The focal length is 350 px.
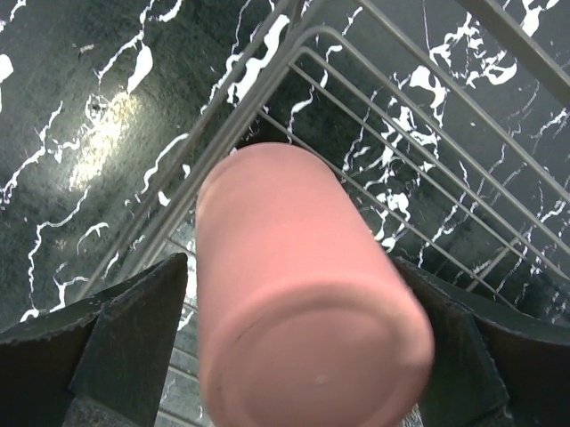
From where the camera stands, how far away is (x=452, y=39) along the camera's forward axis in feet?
0.713

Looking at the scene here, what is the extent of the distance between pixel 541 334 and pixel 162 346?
0.356 feet

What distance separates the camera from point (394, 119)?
227 millimetres

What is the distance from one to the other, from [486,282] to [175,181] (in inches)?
9.71

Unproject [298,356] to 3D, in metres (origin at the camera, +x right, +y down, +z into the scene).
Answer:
(0.002, 0.034, 0.084)

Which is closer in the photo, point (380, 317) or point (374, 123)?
point (380, 317)

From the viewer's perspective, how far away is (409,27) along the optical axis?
0.693 ft

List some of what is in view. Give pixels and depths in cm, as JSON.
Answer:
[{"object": "cup", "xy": [303, 294], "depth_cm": 7.9}]

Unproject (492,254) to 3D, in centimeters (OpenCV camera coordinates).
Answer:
(15.8, 2.9, 26.8)

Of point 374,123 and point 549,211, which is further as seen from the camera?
point 549,211

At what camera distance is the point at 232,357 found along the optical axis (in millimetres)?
82

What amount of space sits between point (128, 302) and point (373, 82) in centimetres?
19.0

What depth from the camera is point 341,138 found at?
22.5cm

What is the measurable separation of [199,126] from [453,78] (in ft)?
0.542

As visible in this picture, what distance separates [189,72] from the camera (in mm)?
200

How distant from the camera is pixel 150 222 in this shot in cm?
22.2

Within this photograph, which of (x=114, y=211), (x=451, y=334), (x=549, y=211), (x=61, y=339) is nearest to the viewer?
(x=61, y=339)

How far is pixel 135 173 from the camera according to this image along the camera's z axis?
0.695 ft
